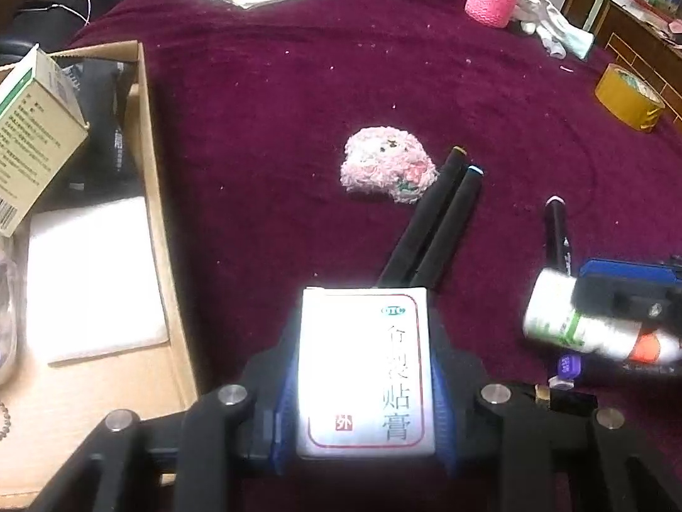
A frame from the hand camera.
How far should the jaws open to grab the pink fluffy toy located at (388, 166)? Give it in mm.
61mm.
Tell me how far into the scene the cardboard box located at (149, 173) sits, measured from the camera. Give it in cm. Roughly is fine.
18cm.
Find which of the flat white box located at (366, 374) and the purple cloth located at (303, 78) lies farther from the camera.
The purple cloth.
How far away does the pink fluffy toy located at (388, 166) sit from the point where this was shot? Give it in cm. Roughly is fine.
23cm.
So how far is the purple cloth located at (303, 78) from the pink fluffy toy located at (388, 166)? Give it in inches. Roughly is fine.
6in.
